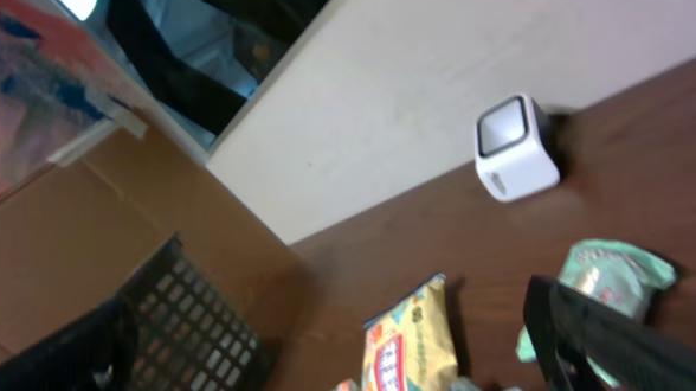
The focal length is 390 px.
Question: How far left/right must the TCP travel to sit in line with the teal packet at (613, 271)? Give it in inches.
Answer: 8.4 to the right

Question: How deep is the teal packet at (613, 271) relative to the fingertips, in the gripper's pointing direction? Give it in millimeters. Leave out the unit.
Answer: 153

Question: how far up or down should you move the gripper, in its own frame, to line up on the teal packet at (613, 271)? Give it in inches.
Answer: 4.2 down

